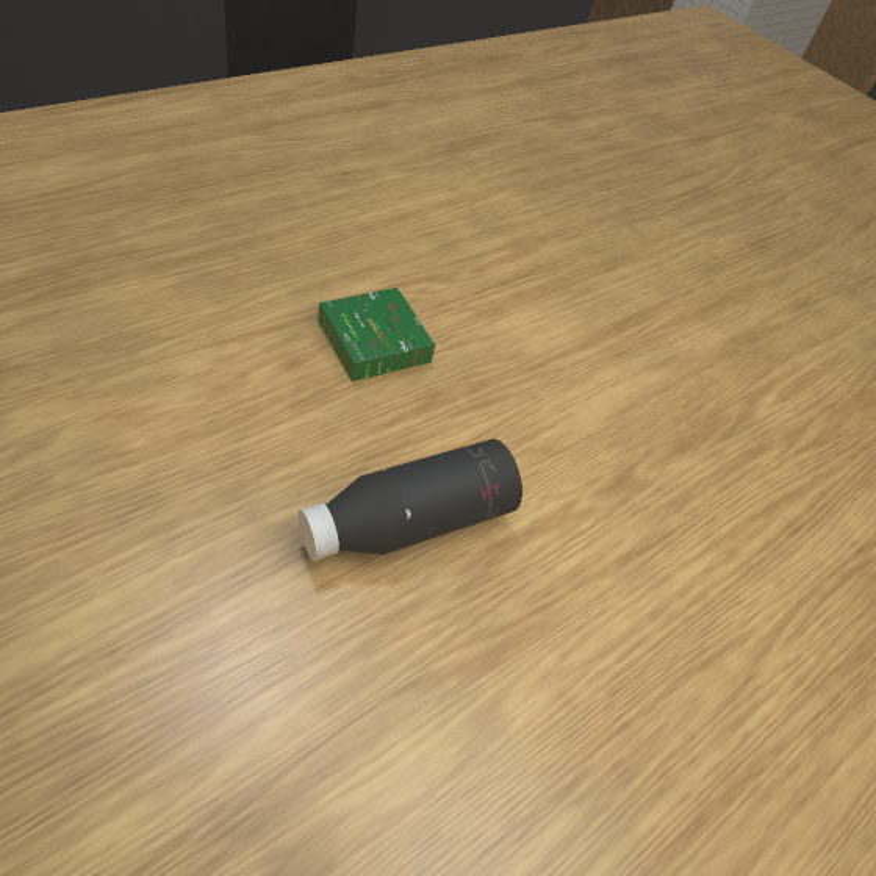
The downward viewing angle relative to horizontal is 50 degrees.
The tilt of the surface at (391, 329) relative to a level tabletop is 0 degrees.
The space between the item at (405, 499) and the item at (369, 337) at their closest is 9.8 centimeters.
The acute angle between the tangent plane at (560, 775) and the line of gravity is 90 degrees.
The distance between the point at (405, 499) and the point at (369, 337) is 16.0 centimeters.
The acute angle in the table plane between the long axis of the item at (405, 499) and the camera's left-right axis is 26 degrees.
